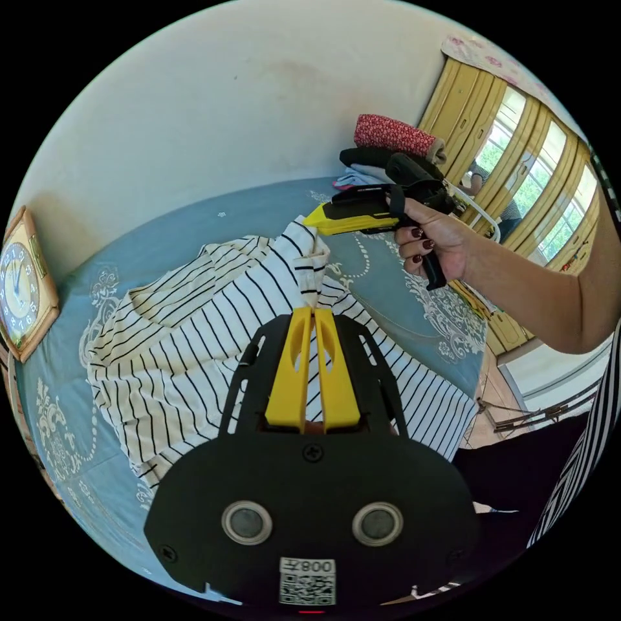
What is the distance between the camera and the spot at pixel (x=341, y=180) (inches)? 27
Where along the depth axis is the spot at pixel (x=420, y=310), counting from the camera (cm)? 45
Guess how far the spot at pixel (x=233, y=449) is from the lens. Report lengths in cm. 5
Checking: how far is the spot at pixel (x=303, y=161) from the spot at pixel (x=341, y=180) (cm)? 20
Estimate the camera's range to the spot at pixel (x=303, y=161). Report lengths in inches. 26
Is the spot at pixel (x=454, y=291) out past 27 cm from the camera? yes
